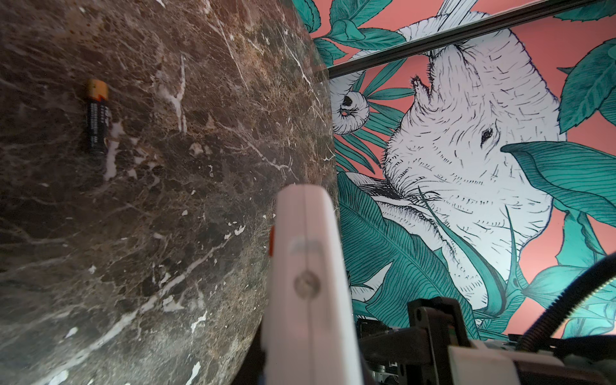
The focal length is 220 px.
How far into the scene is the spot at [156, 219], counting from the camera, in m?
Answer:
0.172 metres
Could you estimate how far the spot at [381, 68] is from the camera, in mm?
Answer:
802 millimetres
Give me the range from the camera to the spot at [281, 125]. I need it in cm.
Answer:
39.6 centimetres
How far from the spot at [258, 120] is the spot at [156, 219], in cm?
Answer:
19.8 centimetres
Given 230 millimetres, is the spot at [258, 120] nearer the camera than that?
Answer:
No
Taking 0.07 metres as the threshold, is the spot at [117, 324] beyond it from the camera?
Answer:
Yes
